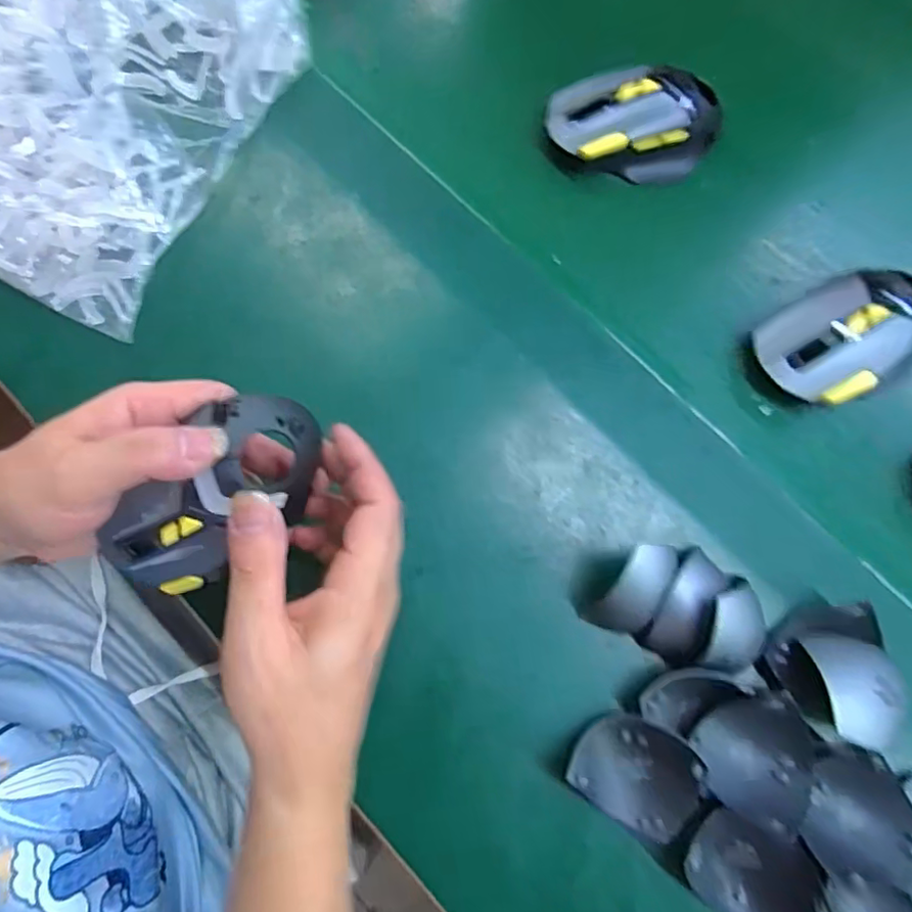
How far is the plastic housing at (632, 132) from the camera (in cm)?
38.7
